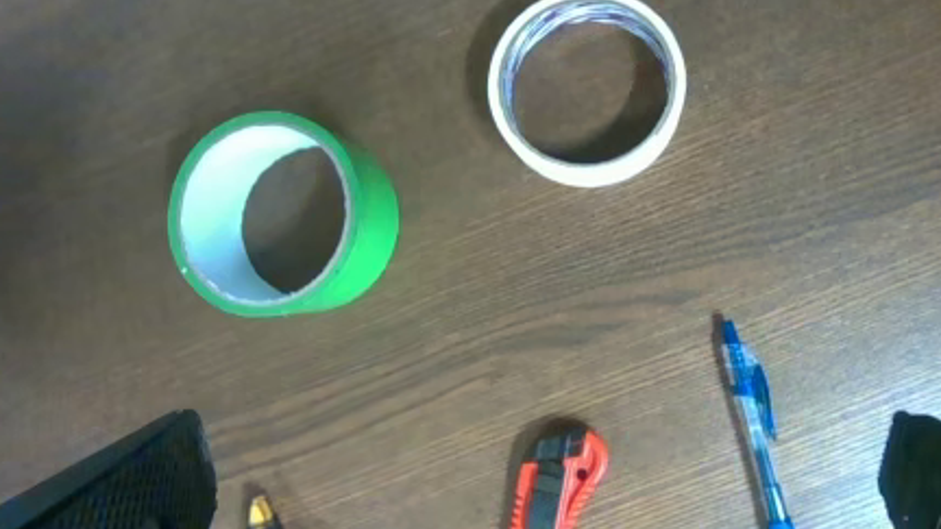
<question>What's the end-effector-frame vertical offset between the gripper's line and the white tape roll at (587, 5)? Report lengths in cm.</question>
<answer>Up: 1.1cm.</answer>
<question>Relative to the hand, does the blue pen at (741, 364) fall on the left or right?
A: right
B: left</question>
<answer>A: right</answer>
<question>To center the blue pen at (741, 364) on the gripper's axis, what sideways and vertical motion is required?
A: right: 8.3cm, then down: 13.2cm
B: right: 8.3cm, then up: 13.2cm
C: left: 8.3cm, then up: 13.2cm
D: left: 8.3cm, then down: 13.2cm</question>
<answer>A: right: 8.3cm, then down: 13.2cm</answer>
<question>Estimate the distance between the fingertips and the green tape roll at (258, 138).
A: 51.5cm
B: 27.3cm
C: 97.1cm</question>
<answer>B: 27.3cm</answer>
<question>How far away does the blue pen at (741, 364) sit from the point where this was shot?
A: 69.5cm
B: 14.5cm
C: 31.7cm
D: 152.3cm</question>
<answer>C: 31.7cm</answer>
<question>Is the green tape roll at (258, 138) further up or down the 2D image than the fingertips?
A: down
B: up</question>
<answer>B: up</answer>
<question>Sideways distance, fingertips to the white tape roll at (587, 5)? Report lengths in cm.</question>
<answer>Right: 1.4cm.</answer>
